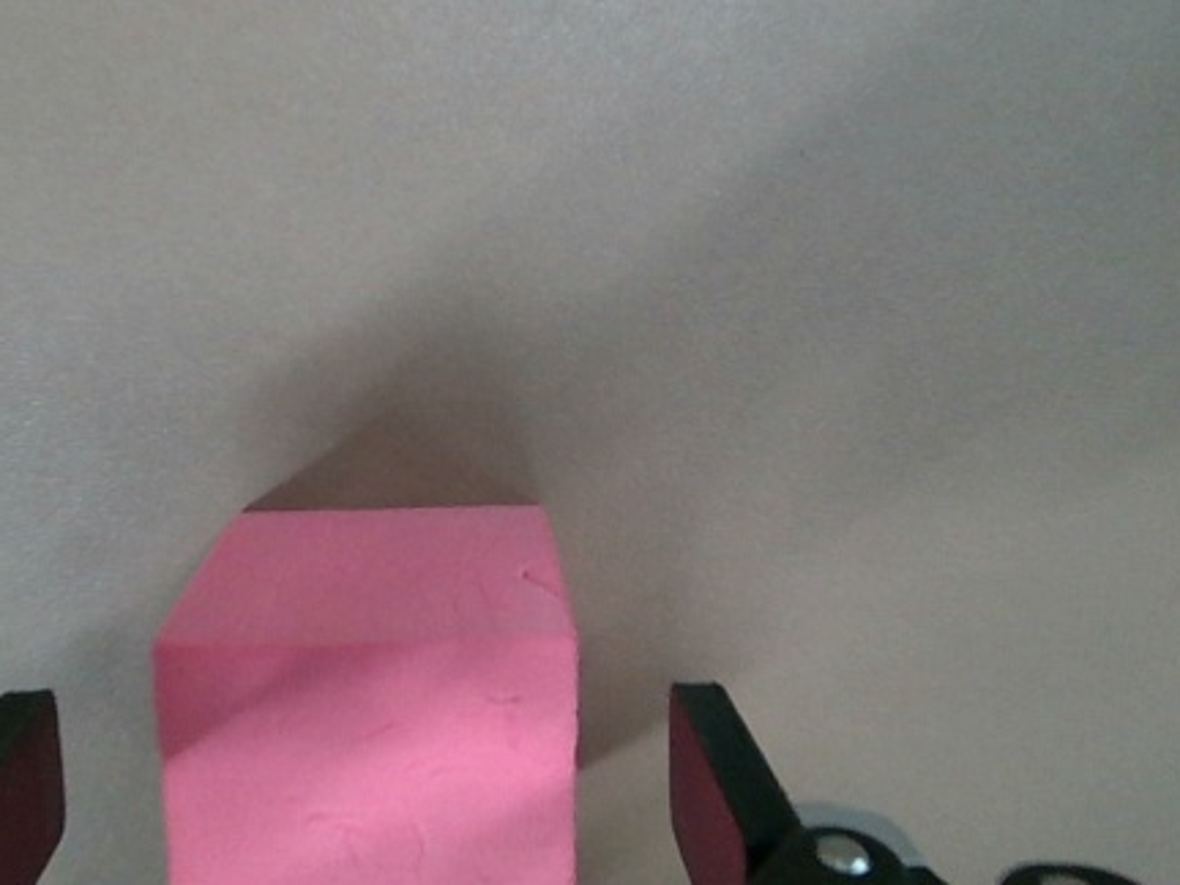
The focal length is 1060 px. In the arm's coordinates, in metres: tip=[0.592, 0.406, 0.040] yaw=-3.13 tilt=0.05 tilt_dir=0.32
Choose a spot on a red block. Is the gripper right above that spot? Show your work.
Red block: at (370, 738)
Spot straight below the gripper: (365, 708)
Gap right in the image ≈ 0.003 m
Gap up in the image ≈ 0.004 m
Image right, in the arm's axes = (cos(yaw), sin(yaw)) = (cos(-3.13), sin(-3.13)) = (-1.000, -0.012)
Image up, in the arm's axes = (-sin(yaw), cos(yaw)) = (0.012, -1.000)
Move = gap right × image right + gap up × image up = 0.003 × (-1.000, -0.012) + 0.004 × (0.012, -1.000) = (-0.003, -0.004) m
New position = tip + move = (0.592, 0.406) + (-0.003, -0.004) = (0.589, 0.402) m
Distance to move = √((-0.003)² + (-0.004)²) = 0.005 m
Lined up (within 0.02 m)? 0.005 < 0.02, so yes
